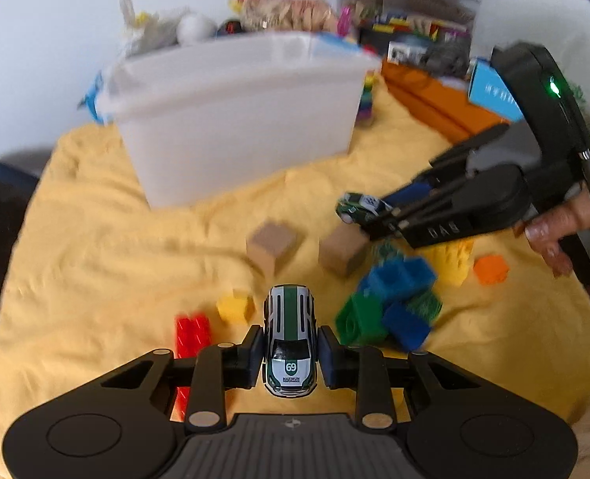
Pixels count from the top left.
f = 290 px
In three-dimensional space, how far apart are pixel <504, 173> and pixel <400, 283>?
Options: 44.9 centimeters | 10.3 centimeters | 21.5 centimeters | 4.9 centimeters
10.3 centimeters
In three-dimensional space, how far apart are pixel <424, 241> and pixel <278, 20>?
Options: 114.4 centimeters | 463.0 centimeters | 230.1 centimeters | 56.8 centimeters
56.8 centimeters
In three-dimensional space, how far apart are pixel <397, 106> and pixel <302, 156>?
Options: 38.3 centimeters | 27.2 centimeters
27.2 centimeters
